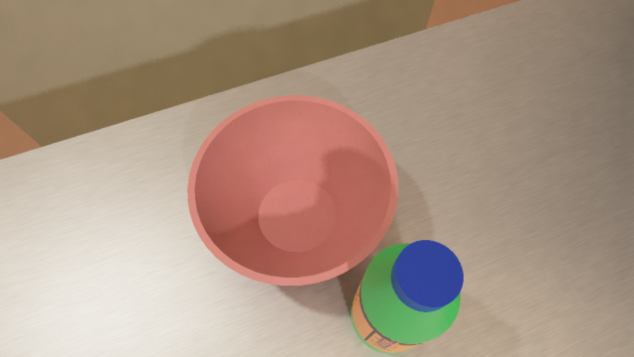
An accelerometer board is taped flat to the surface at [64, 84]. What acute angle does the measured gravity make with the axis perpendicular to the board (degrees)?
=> 90
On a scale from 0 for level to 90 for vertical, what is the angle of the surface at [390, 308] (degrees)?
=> 63
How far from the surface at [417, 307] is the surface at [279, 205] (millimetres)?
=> 167
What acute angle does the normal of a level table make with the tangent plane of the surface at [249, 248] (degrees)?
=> 31
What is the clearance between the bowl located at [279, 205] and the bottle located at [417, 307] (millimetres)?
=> 6
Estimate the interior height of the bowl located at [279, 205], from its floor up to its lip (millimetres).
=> 61
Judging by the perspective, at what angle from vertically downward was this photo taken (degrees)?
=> 26
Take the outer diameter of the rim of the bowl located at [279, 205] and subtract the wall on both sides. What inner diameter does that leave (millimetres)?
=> 127
